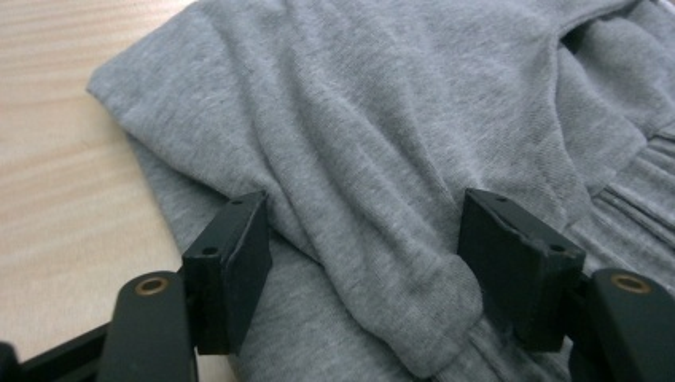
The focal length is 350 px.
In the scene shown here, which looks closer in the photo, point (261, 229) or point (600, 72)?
point (261, 229)

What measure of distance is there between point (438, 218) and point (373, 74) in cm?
4.7

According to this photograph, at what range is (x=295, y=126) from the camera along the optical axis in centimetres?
10.1

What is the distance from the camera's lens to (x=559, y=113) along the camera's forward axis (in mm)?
119

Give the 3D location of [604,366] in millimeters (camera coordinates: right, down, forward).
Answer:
(44, 29, 57)

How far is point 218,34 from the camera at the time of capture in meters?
0.12

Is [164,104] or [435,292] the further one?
[164,104]

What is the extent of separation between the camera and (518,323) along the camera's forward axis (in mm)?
71

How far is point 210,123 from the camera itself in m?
0.10

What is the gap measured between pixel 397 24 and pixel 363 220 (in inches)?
2.94

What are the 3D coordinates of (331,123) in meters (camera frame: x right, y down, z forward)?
(-0.002, -0.019, 0.096)

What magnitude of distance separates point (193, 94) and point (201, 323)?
2.76 inches

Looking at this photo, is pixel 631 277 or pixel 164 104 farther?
pixel 164 104

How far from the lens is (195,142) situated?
0.327ft

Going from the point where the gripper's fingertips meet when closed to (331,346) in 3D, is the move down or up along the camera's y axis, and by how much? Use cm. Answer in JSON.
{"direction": "down", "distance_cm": 3.1}

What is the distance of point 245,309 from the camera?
7.5 centimetres

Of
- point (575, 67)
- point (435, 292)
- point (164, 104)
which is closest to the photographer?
point (435, 292)

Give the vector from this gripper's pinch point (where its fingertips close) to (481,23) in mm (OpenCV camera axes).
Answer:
(45, -71, 17)

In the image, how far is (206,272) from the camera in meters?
0.06

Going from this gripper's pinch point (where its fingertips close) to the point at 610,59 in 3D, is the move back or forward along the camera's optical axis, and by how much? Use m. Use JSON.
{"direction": "forward", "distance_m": 0.019}

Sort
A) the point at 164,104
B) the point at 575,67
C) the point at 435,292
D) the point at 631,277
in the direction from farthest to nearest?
1. the point at 575,67
2. the point at 164,104
3. the point at 435,292
4. the point at 631,277

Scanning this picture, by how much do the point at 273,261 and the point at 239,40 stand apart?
0.244ft

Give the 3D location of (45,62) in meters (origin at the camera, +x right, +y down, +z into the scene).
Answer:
(-0.119, -0.052, 0.139)

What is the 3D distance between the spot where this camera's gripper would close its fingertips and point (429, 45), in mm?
65

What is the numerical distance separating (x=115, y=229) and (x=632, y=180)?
16.2 centimetres

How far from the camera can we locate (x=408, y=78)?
0.346 ft

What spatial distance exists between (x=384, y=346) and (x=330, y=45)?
92 mm
